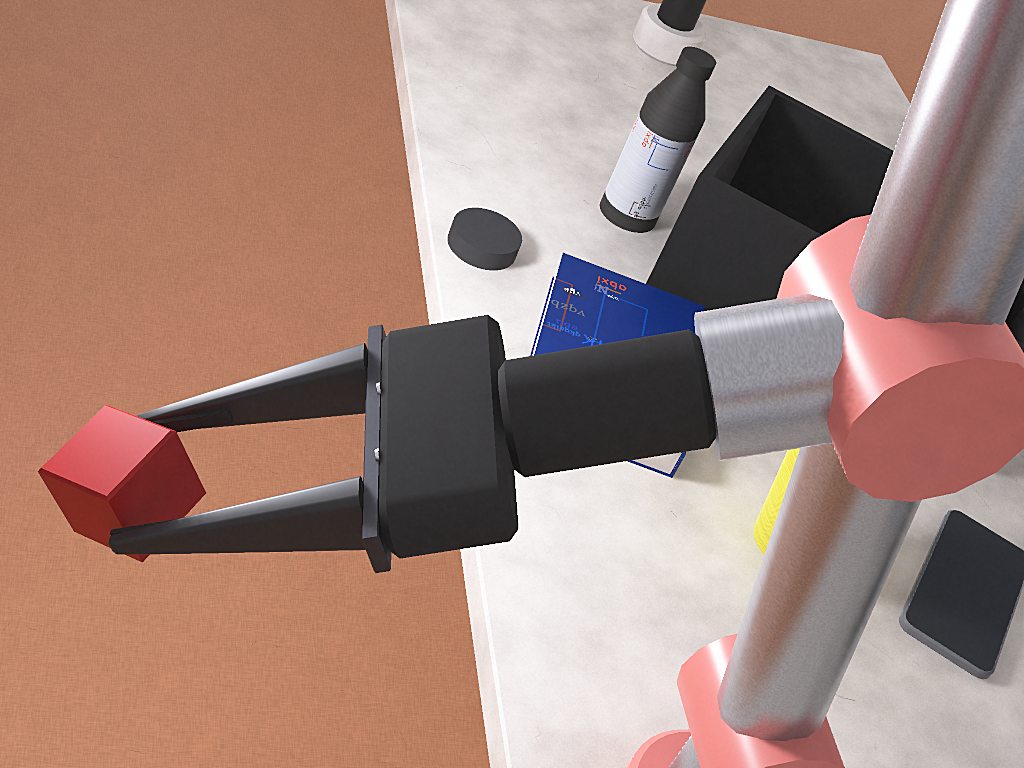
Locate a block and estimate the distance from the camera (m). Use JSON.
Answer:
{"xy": [121, 476], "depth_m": 0.494}

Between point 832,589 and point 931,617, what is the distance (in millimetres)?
411

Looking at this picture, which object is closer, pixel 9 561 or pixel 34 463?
pixel 9 561

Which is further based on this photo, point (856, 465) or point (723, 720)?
point (723, 720)

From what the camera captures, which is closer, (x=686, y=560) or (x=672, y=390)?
(x=672, y=390)

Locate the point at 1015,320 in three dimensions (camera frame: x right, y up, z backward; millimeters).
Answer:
(446, 56, -1236)

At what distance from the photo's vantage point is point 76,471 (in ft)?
1.64

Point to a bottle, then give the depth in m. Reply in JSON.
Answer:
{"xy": [659, 144], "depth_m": 1.161}

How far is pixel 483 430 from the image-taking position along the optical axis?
1.598 ft

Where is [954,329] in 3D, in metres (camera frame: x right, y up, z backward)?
(0.144, 0.018, -0.454)

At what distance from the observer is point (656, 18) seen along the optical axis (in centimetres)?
146.0

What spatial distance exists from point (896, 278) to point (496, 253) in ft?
2.19

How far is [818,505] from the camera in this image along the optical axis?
0.57 meters

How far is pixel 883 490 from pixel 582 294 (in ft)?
2.01

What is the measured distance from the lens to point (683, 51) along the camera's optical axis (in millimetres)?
1133

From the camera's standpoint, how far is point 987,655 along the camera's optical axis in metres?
0.96

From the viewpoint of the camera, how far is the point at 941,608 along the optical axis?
0.98 meters

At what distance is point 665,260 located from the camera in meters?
1.14

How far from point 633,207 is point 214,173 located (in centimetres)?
109.3
